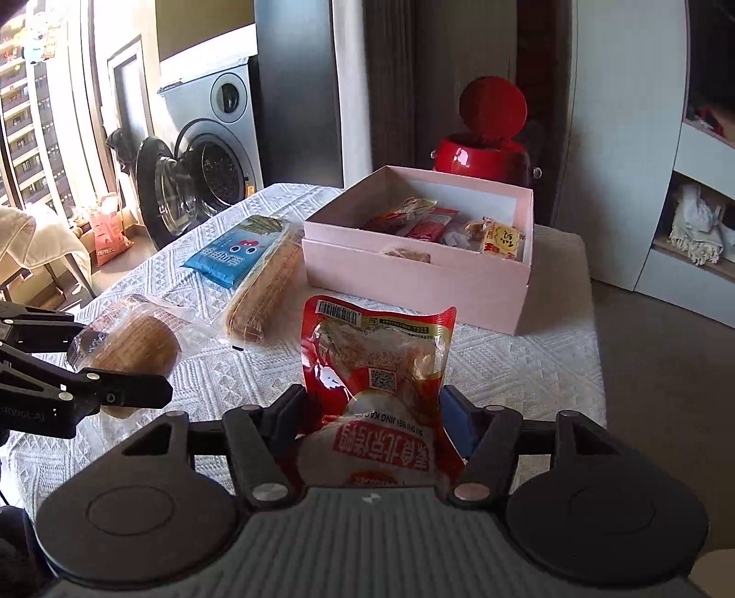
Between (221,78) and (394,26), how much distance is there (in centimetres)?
60.6

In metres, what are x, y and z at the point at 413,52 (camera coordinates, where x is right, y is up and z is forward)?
(0.128, 0.787, 0.827)

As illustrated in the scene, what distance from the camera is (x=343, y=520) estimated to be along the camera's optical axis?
0.05m

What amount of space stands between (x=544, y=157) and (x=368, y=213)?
3.884ft

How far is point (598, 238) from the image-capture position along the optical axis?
3.626 ft

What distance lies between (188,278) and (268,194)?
25.6cm

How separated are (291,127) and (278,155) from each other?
0.12 m

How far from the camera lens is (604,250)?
1.12 metres

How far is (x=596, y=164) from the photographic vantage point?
954 mm

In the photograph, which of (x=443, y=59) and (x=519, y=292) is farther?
(x=443, y=59)

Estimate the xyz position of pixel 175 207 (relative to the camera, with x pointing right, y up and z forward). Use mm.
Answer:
(-695, 366, 1034)

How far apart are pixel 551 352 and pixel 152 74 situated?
5.829 ft

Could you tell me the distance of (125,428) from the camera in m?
0.20

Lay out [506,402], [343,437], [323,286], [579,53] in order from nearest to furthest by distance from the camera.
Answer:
[343,437] < [506,402] < [323,286] < [579,53]

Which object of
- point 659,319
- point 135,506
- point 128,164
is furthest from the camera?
point 128,164

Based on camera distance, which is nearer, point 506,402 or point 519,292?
point 506,402

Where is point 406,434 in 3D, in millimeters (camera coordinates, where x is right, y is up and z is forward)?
(12, -42, 110)

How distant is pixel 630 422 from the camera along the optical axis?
741 mm

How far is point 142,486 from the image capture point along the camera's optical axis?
0.05 metres

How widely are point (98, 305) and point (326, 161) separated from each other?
0.77m

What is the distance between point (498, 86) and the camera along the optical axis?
0.74 metres

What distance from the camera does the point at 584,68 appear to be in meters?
0.77
